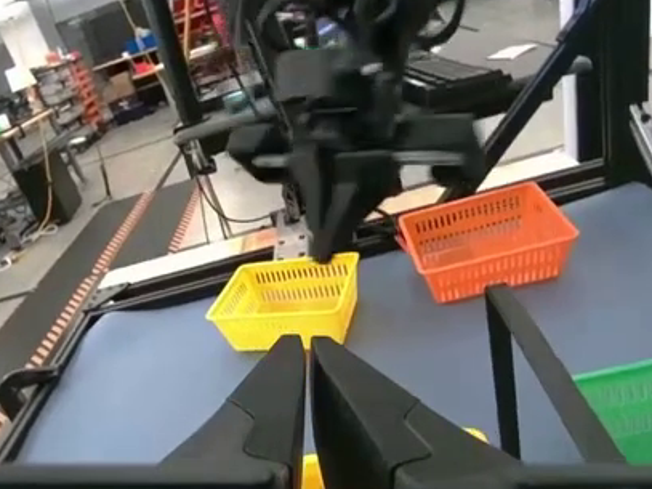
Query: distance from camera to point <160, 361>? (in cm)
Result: 58.7 centimeters.
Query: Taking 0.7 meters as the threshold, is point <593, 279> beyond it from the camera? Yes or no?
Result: No.
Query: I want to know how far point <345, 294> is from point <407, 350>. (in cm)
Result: 8.5 centimeters.
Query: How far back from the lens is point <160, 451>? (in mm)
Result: 461 millimeters.
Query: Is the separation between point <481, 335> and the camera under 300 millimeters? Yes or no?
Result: No.
